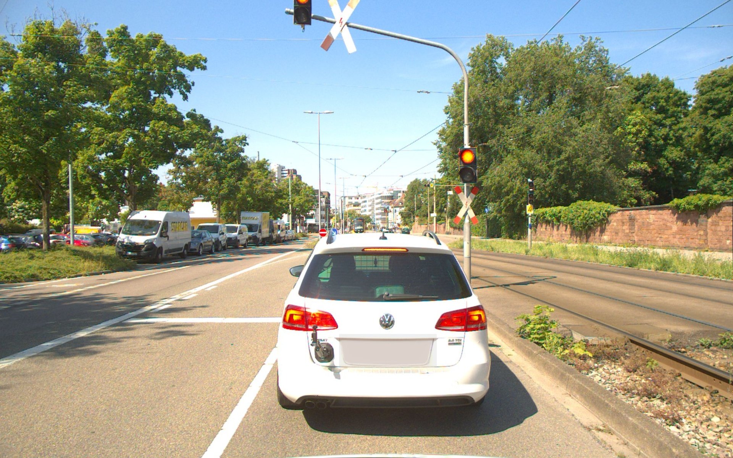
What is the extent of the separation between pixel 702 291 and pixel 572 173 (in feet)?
131

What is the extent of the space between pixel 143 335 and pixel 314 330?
5.31m

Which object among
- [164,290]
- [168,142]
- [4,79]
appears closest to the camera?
[164,290]

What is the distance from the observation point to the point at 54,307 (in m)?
12.3

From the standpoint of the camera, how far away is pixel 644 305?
10.7 metres

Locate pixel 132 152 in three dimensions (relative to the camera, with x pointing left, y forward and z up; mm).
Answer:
(11920, 30569, 3465)

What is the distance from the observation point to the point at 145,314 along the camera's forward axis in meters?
10.9

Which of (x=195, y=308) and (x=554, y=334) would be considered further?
(x=195, y=308)

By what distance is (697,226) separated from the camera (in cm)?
2680

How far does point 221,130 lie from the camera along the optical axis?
183 feet

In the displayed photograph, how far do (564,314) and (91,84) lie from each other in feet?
75.8

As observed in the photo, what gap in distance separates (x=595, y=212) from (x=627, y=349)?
31251mm

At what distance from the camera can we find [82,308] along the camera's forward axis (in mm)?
11926

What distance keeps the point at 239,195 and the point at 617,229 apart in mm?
41525

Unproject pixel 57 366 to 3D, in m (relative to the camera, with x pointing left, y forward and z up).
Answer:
(3.45, 6.75, -1.48)

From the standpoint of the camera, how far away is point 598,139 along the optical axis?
187 feet

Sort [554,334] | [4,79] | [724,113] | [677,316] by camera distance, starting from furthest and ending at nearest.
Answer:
[724,113]
[4,79]
[677,316]
[554,334]

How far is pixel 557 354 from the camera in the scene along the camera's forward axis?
21.9 ft

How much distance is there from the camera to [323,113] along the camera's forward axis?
48850 millimetres

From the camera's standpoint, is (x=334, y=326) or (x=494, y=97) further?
(x=494, y=97)

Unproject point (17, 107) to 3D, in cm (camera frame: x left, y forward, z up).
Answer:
(1298, 2256, 410)

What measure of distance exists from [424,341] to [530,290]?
9.27 metres

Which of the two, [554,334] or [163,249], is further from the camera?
[163,249]
